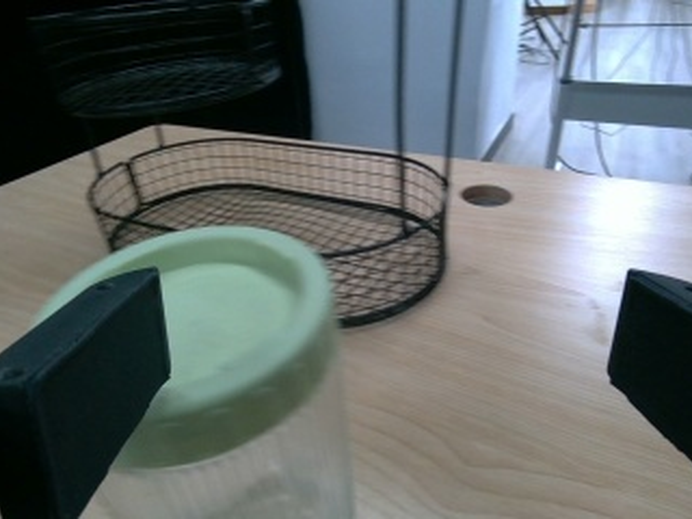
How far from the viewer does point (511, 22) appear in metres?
1.950

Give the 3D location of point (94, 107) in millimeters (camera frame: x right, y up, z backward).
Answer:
(-173, 105, -321)

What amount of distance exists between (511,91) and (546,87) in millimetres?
895

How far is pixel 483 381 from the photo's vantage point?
0.270m

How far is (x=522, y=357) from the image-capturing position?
28.2 centimetres

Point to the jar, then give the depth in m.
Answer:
(236, 478), 0.109 m

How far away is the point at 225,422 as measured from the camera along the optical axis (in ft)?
0.330

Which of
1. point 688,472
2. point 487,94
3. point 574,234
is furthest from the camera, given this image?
point 487,94

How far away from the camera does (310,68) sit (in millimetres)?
1881

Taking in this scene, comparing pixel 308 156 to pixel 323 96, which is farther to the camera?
pixel 323 96

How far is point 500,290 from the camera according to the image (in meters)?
0.338

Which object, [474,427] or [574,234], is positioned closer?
[474,427]

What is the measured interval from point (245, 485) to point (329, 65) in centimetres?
192.0

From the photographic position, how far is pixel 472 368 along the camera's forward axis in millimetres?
278

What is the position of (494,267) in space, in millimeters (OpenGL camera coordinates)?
(115, -6, -364)

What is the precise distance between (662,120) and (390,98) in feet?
3.189

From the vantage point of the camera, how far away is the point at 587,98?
66.18 inches

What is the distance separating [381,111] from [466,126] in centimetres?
33.7
